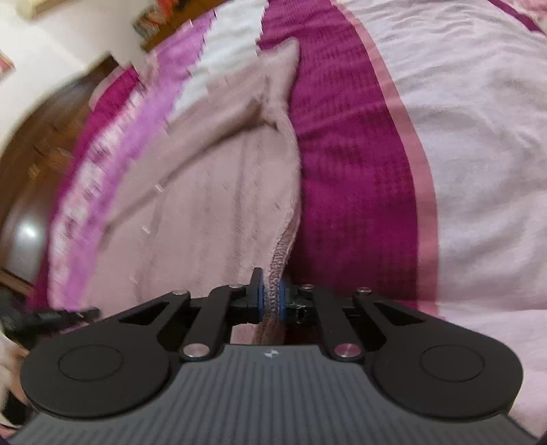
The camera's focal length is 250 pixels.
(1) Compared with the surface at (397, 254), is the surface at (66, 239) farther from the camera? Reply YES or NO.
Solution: YES
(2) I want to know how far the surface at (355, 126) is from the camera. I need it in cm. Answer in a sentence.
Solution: The surface at (355, 126) sits 18.7 centimetres from the camera.
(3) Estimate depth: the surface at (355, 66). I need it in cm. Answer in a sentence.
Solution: Measured from the camera, the surface at (355, 66) is 22.2 centimetres away.
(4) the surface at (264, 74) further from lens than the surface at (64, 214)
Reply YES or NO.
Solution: NO
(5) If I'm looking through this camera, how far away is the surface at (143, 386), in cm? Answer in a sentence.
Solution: The surface at (143, 386) is at a depth of 3.9 centimetres.
